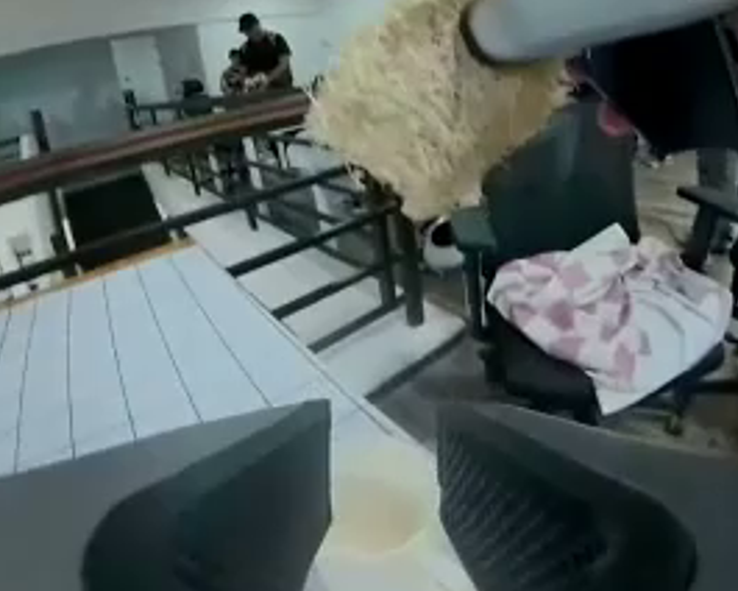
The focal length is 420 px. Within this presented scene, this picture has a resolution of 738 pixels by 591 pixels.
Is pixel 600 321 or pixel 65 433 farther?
pixel 600 321

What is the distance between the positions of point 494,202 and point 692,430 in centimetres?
95.6

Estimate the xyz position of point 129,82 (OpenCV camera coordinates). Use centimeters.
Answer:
(-362.9, -299.9, 525.5)

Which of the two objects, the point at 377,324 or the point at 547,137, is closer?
the point at 547,137

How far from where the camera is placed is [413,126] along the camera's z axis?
4.92 inches

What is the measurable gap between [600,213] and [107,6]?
6.457 m

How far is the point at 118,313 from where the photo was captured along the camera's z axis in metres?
0.640

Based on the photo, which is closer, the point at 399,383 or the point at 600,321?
the point at 600,321

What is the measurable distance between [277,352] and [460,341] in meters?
1.282

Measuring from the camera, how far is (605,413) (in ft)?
2.534

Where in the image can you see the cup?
(377, 528)

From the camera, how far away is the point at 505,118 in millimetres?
126

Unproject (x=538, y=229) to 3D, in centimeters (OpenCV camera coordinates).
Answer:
(49.9, -18.0, 117.1)

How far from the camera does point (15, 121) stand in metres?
4.534

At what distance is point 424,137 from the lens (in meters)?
0.126

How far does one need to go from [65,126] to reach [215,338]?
6.512 meters

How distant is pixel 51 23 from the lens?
402.9cm

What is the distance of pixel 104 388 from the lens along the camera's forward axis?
1.588 feet
